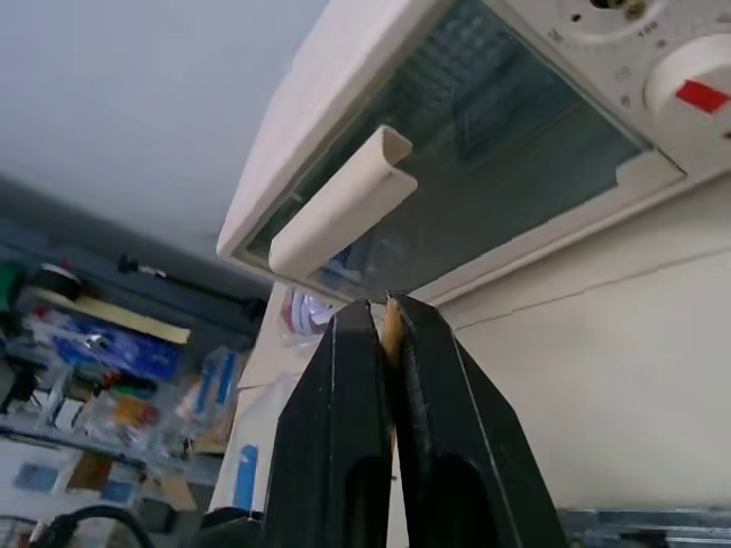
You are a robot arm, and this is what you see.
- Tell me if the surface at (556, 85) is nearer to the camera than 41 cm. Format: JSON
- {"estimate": true}
